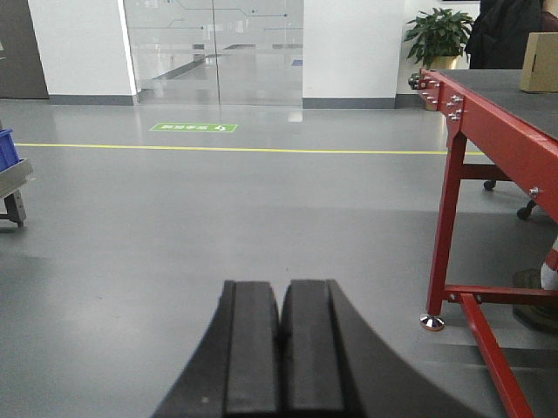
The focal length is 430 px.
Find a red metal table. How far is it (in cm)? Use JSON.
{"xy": [493, 131], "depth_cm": 96.0}
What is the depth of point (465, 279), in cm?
166.7
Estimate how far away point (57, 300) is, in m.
1.593
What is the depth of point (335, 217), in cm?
215.6
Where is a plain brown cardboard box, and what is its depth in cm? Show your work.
Location: (540, 61)
Edges: (538, 32), (538, 92)
Apparent span = 92 - 32 = 60 px
True span ≈ 16.5 cm
Distance from the camera = focal length * true span / apparent span = 430 * 16.5 / 60 = 118.2 cm
